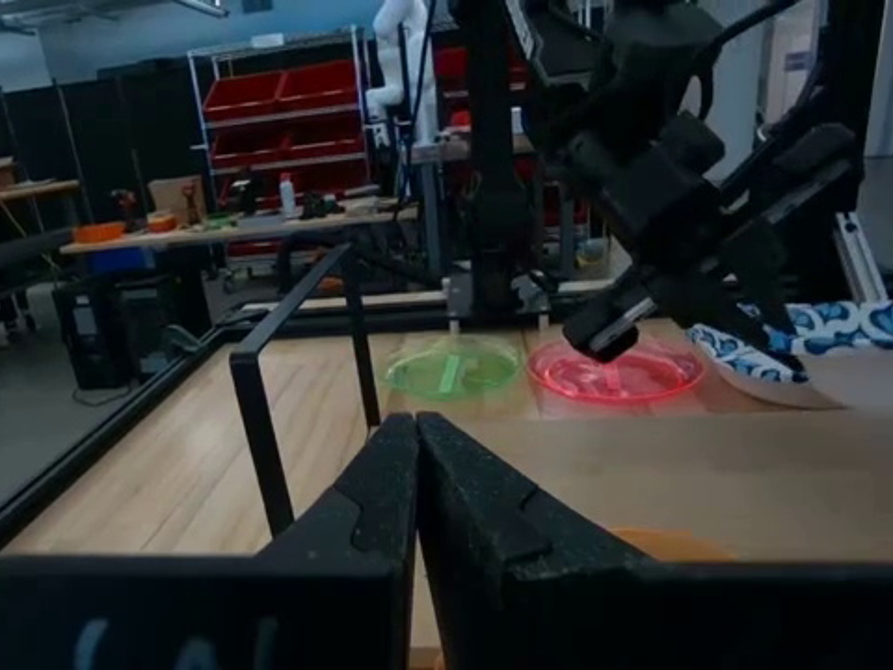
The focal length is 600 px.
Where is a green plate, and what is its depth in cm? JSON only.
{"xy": [453, 369], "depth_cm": 63.7}
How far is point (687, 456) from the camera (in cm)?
35.1
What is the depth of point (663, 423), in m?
0.393
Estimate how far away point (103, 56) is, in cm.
445.7
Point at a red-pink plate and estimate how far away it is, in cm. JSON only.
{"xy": [622, 375], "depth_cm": 56.8}
